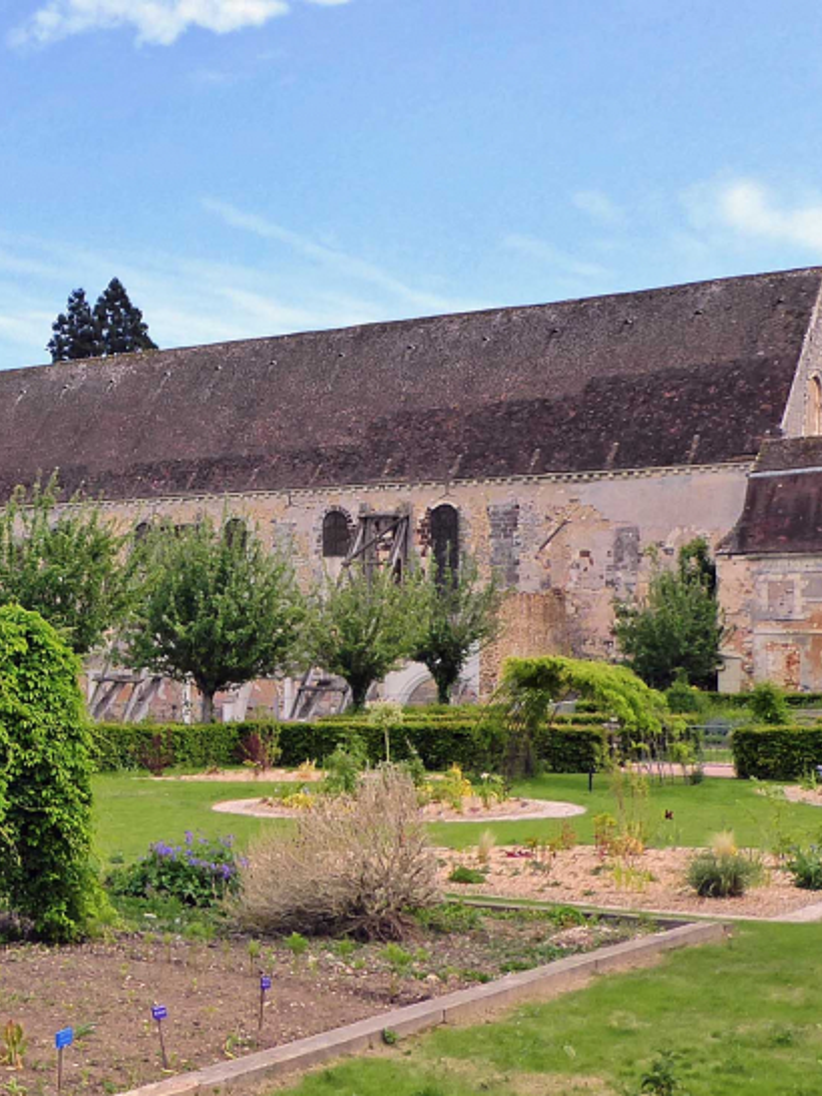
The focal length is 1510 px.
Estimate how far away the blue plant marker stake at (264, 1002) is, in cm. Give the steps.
Opposite edges: (265, 972), (262, 1031)
Physical span ≈ 26.9 cm
Apparent span = sqrt((265 - 262)^2 + (1031 - 972)^2) = 59 px
Distance from the camera = focal length * physical span / apparent span = 1510 * 26.9 / 59 = 688.5 cm
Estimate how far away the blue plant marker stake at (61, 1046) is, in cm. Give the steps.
Opposite edges: (61, 1028), (61, 1095)
Physical span ≈ 25.4 cm
Apparent span = 1095 - 1028 = 67 px
Distance from the camera = focal length * physical span / apparent span = 1510 * 25.4 / 67 = 572.4 cm
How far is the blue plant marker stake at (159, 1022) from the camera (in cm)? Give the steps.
Opposite edges: (162, 1004), (163, 1069)
Physical span ≈ 26.8 cm
Apparent span = sqrt((163 - 162)^2 + (1069 - 1004)^2) = 65 px
Distance from the camera = focal length * physical span / apparent span = 1510 * 26.8 / 65 = 622.6 cm
